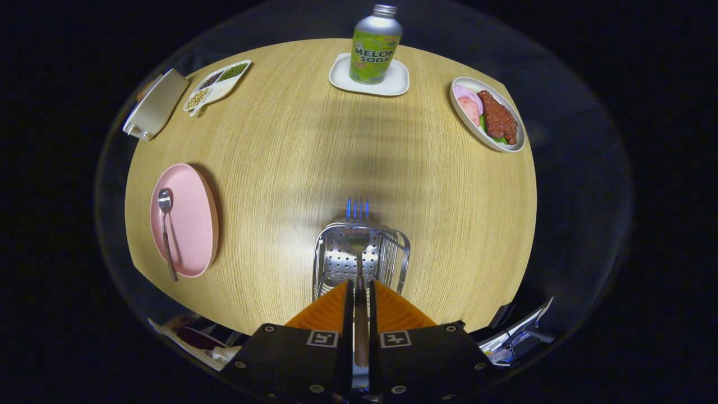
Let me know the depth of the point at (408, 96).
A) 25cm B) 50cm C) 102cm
A)
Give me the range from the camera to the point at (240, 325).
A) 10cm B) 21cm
B)
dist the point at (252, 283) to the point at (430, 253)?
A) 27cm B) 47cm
A)
